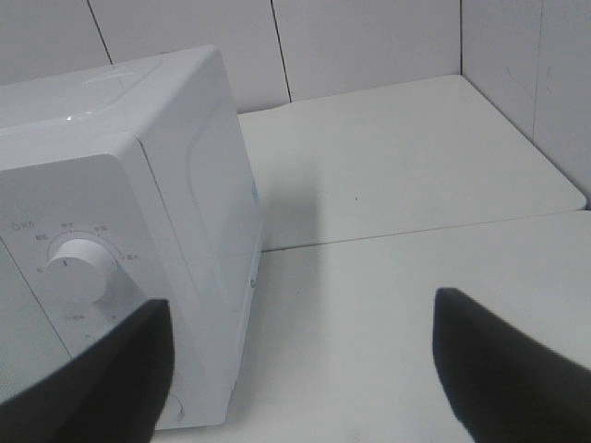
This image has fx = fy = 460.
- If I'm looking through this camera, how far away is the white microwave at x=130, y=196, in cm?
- 26.8 centimeters.
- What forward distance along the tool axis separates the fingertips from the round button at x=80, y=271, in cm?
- 14.2 centimeters.
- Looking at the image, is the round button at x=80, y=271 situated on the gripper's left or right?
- Left.
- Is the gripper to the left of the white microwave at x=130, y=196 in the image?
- No.
